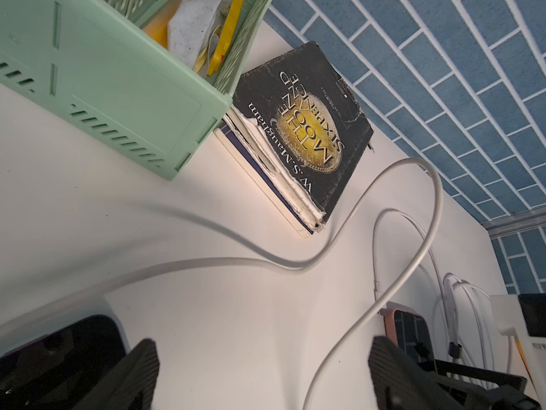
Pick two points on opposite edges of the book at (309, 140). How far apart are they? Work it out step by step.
Real size ~ 14.7 cm
Opposite edges: (249, 70), (346, 183)
Size in the image = sqrt((346 - 249)**2 + (183 - 70)**2) = 149 px
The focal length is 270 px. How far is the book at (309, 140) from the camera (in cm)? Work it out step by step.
Depth = focal length * real size / size in the image = 270 * 14.7 / 149 = 26.6 cm
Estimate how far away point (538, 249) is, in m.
0.621
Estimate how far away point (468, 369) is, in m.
0.270
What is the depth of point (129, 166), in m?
0.186
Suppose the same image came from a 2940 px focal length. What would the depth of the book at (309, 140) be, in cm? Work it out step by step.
Depth = focal length * real size / size in the image = 2940 * 14.7 / 149 = 290.1 cm
